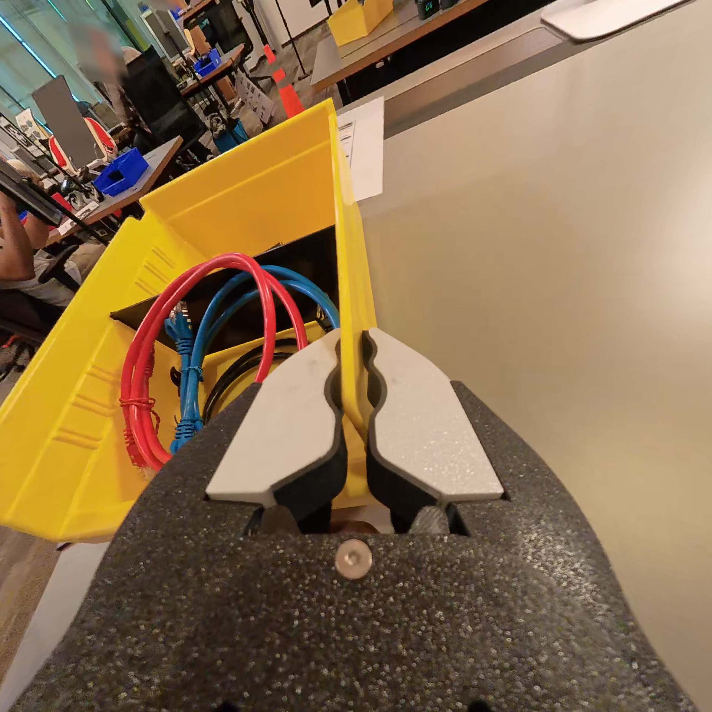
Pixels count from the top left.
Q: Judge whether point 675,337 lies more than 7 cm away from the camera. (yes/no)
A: yes
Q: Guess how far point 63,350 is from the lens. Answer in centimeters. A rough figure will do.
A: roughly 20 cm
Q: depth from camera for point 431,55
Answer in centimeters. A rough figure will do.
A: roughly 132 cm
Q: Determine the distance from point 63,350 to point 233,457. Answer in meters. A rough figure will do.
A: roughly 0.22 m
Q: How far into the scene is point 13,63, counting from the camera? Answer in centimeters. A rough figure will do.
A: roughly 440 cm
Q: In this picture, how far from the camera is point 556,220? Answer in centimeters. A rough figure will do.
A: roughly 23 cm
